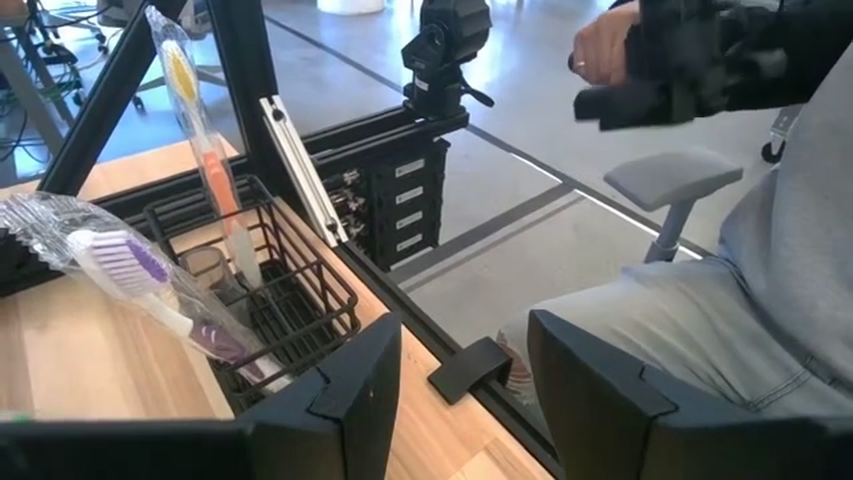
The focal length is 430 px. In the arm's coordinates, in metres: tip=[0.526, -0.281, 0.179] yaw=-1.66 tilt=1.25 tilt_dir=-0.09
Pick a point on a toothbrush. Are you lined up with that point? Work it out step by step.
Toothbrush: pixel (128, 272)
Going straight down, the gripper lands: below the picture
Gap right in the picture ≈ -0.101 m
Gap up in the picture ≈ 0.021 m
Picture right, in the arm's axes = (cos(yaw), sin(yaw)) = (cos(-1.66), sin(-1.66)) = (-0.089, -0.996)
Picture up, in the arm's axes = (-sin(yaw), cos(yaw)) = (0.996, -0.089)
Move = gap right × picture right + gap up × picture up = -0.101 × (-0.089, -0.996) + 0.021 × (0.996, -0.089) = (0.030, 0.099) m
Goal = tip + move = (0.526, -0.281) + (0.030, 0.099) = (0.556, -0.182) m
Distance to move = √(0.030² + 0.099²) = 0.103 m
Lined up (within 0.02 m)? 0.103 ≥ 0.02, so no
